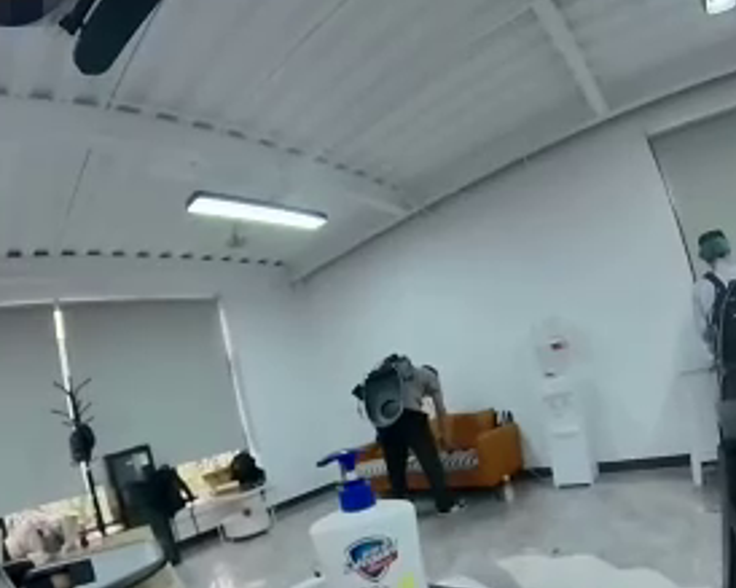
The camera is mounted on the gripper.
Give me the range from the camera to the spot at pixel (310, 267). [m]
4.902 m

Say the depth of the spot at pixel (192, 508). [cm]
328.3 cm

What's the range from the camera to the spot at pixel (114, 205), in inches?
114.9 in

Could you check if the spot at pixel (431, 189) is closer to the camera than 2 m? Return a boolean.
false

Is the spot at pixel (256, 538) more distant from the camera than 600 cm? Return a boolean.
false

